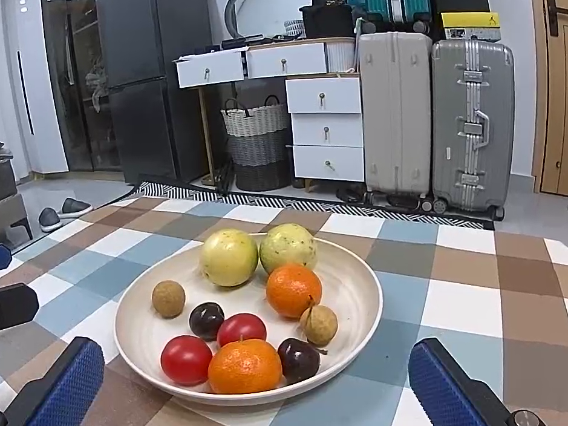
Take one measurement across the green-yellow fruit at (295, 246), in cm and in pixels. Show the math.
Actual span ≈ 4.8 cm
Edges: (259, 250), (315, 244)
Apparent span = √((315 - 259)² + (250 - 244)²) = 56 px
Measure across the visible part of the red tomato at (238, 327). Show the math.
Actual span ≈ 3.2 cm
Edges: (218, 331), (264, 324)
Apparent span = √((264 - 218)² + (331 - 324)²) = 47 px
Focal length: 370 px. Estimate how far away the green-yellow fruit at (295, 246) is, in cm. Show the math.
Distance = focal length · actual span / apparent span = 370 · 4.8 / 56 = 31.7 cm
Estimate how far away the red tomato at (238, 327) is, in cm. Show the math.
Distance = focal length · actual span / apparent span = 370 · 3.2 / 47 = 25.2 cm
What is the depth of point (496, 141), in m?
1.284
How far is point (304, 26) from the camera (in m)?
1.570
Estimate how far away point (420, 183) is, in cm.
157.6
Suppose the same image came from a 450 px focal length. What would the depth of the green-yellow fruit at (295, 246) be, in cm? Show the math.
Distance = focal length · actual span / apparent span = 450 · 4.8 / 56 = 38.6 cm
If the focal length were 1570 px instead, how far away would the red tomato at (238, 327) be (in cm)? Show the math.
Distance = focal length · actual span / apparent span = 1570 · 3.2 / 47 = 106.9 cm
